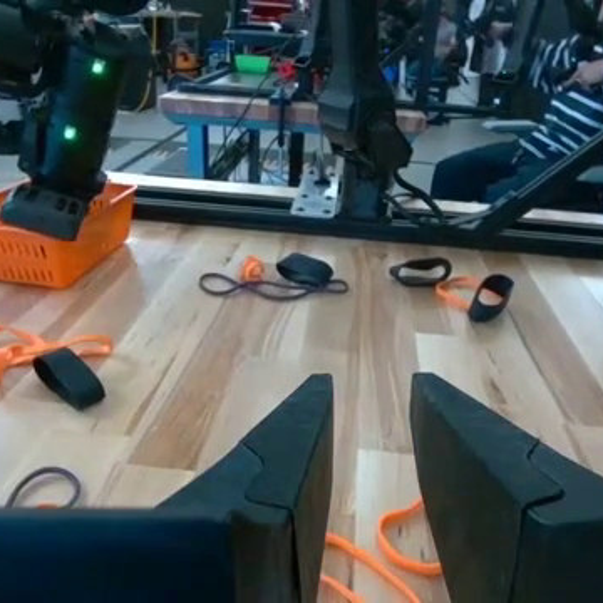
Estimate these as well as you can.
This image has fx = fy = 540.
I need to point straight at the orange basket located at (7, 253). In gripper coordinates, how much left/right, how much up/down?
Left 11.0 inches, down 2.2 inches.
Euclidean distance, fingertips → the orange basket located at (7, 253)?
Around 17.4 inches.
